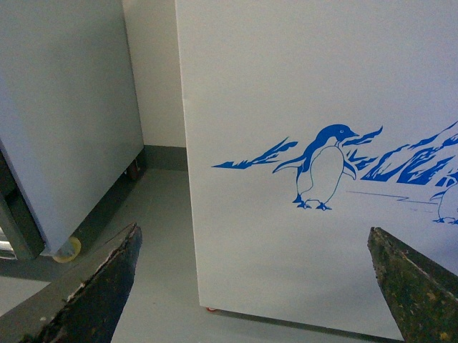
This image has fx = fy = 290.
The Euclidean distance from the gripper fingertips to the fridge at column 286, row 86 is 27 cm.
